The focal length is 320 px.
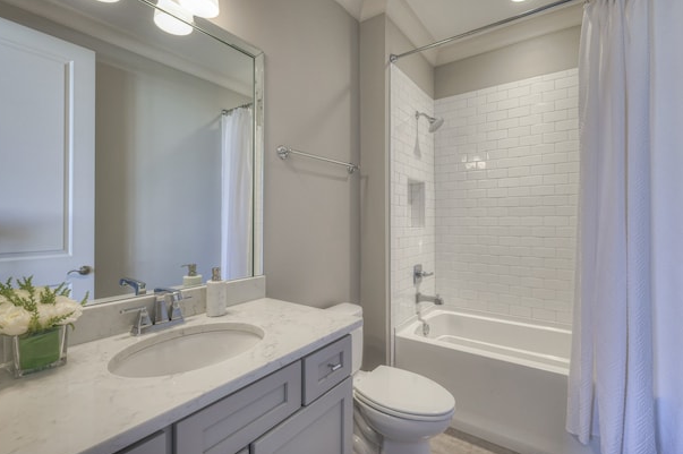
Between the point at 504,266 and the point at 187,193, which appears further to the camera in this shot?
the point at 504,266

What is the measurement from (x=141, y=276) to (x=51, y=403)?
1.79ft

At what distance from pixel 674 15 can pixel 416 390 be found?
1977mm

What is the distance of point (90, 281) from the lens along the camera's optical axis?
101cm

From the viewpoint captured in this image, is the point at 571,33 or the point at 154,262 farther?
the point at 571,33

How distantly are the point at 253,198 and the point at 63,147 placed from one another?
681 mm

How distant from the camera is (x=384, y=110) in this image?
2.06m

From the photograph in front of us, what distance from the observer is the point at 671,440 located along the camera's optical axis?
4.34 ft

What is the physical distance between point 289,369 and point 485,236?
2179 mm

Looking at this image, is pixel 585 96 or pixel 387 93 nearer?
pixel 585 96

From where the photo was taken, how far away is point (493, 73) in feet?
8.28

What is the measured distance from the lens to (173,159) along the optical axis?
47.7 inches

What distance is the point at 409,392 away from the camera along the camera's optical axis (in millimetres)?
1466

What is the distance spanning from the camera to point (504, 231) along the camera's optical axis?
2492mm

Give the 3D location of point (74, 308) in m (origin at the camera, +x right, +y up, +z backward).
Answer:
(-0.65, -0.20, -0.79)

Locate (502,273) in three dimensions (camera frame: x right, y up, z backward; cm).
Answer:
(127, -36, -251)

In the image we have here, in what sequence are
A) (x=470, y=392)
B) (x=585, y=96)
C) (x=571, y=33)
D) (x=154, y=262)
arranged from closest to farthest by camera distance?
1. (x=154, y=262)
2. (x=585, y=96)
3. (x=470, y=392)
4. (x=571, y=33)

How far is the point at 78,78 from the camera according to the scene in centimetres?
98

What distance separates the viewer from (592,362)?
1465 mm

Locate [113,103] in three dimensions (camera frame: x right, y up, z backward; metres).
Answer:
(-0.74, 0.40, -1.04)

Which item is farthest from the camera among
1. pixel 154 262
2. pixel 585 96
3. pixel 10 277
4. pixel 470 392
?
pixel 470 392

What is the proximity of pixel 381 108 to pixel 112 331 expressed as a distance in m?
1.82

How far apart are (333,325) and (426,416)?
643mm
